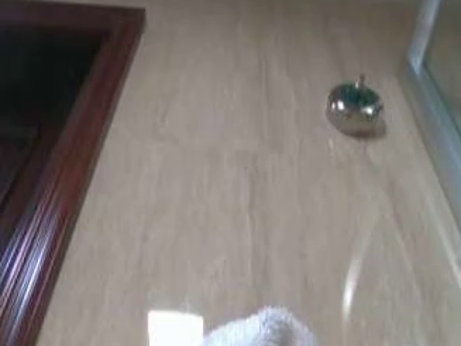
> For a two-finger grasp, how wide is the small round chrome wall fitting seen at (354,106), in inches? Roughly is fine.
3 inches
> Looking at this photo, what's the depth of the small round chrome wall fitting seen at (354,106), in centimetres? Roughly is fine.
72 centimetres
